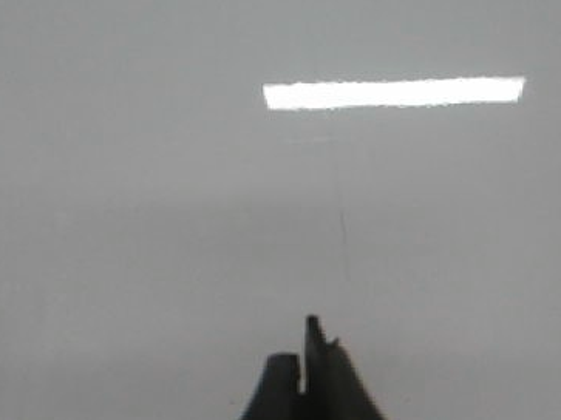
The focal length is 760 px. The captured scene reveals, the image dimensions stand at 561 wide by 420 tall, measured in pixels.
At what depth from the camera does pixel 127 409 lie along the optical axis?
331mm

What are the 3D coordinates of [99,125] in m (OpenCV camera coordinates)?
(-0.075, -0.035, 0.317)

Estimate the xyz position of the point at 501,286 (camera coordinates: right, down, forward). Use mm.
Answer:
(90, 31, 310)

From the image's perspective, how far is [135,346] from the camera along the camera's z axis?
327 millimetres

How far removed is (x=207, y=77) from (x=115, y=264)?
0.088 metres

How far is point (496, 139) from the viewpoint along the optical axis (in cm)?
30.3

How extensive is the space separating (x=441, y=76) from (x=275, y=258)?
10.0 cm

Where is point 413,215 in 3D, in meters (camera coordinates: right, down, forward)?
(0.054, 0.002, 0.309)

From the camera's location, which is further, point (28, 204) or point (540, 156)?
point (28, 204)

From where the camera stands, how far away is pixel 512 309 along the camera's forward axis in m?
0.311

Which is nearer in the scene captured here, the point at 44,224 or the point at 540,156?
the point at 540,156

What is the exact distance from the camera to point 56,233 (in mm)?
324

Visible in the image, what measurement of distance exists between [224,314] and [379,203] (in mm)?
80

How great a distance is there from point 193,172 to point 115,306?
67 mm

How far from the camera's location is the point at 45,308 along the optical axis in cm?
32.9

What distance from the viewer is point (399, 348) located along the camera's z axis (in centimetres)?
31.6

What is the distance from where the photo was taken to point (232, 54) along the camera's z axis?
0.309m

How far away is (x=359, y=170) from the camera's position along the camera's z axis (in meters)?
0.309

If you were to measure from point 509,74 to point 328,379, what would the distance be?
229 millimetres

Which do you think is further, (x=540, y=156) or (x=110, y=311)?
(x=110, y=311)

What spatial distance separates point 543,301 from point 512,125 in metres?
0.073
